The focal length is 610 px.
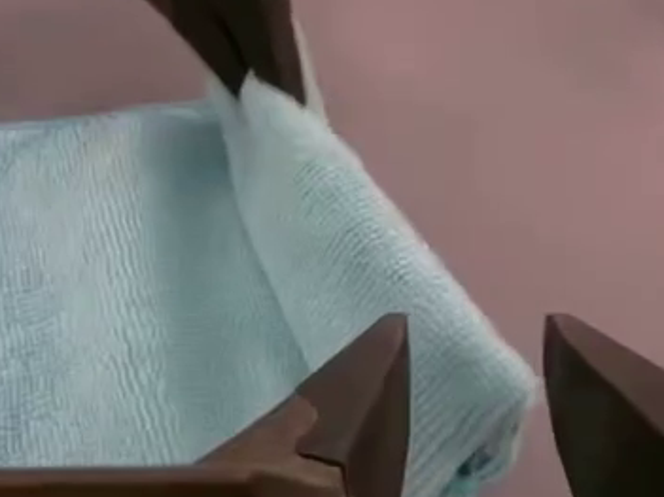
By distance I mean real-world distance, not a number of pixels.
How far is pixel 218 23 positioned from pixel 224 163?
0.174ft

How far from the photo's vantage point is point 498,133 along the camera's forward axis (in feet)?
0.859

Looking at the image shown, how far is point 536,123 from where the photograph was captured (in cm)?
27.2

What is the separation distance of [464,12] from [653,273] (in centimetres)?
17.2

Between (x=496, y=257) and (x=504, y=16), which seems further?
(x=504, y=16)

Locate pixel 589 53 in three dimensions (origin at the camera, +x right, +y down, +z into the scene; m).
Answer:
(0.141, -0.107, 0.318)

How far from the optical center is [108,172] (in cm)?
20.6

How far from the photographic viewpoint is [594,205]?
0.247m

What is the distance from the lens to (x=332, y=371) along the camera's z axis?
83mm

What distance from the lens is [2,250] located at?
0.601ft

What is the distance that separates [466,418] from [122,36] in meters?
0.204

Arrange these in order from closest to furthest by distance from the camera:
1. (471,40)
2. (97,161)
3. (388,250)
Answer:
(388,250) → (97,161) → (471,40)

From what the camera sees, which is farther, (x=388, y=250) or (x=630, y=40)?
(x=630, y=40)

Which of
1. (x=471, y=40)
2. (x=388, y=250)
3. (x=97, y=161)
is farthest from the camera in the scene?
(x=471, y=40)

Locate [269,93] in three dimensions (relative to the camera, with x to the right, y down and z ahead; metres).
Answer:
(-0.017, -0.043, 0.174)

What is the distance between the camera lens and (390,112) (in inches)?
10.10

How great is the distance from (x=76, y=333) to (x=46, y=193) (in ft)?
0.167

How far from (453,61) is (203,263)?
166mm

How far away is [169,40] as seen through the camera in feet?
0.836

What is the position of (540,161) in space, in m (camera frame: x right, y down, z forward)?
(0.090, -0.038, 0.256)

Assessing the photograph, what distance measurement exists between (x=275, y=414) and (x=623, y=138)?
10.35 inches

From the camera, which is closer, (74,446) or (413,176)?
(74,446)

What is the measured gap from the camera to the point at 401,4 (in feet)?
1.010
